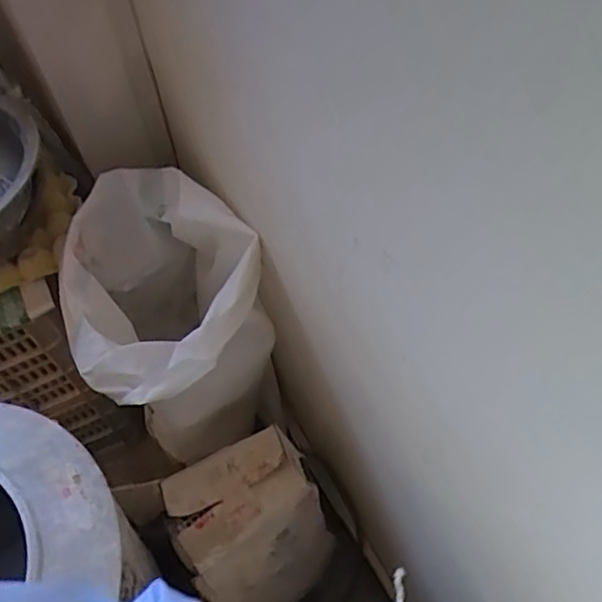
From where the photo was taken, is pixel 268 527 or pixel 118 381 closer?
pixel 118 381

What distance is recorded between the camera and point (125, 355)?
0.664 meters

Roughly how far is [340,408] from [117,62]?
28.93 inches

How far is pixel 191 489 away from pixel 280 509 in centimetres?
13.3

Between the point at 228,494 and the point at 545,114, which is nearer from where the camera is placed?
the point at 545,114

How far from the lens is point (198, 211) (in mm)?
806

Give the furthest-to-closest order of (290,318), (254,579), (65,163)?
1. (65,163)
2. (290,318)
3. (254,579)

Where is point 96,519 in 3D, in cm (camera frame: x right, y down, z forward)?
(-18.6, 19.9, 52.8)

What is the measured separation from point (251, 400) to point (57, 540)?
621 mm

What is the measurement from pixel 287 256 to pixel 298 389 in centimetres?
26.4

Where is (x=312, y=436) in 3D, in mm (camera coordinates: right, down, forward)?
(20, 237, 1015)

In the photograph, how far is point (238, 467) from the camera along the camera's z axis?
84.7cm

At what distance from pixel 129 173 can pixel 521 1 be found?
1.812 feet

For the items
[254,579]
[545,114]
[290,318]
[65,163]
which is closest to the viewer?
[545,114]

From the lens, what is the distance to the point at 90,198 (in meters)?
0.785

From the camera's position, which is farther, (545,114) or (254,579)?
(254,579)

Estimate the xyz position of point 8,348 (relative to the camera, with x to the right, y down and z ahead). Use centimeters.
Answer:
(-44.0, 7.2, 87.5)

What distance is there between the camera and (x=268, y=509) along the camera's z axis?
32.32 inches

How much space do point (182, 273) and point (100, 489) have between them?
1.404 ft

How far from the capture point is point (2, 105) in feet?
2.613

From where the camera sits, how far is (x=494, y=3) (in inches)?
22.57

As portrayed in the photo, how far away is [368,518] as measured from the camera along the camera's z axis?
1.010 meters

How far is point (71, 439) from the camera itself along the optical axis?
56.9 cm
